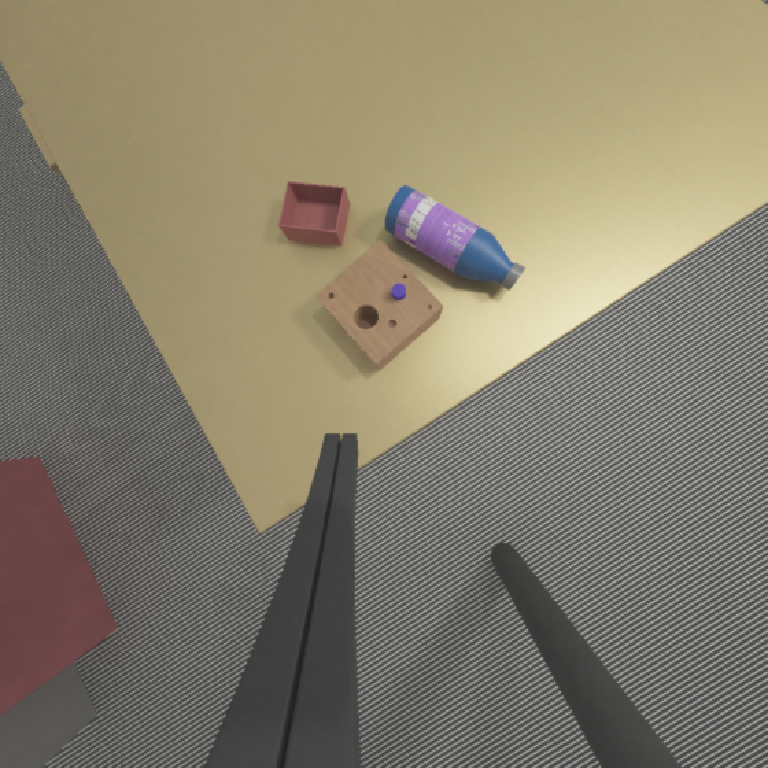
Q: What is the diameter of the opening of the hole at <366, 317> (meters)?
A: 0.029 m
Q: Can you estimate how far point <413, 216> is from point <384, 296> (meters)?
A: 0.099 m
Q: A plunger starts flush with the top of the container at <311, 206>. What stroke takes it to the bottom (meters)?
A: 0.031 m
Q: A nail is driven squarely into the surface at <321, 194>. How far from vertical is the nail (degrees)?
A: 89 degrees
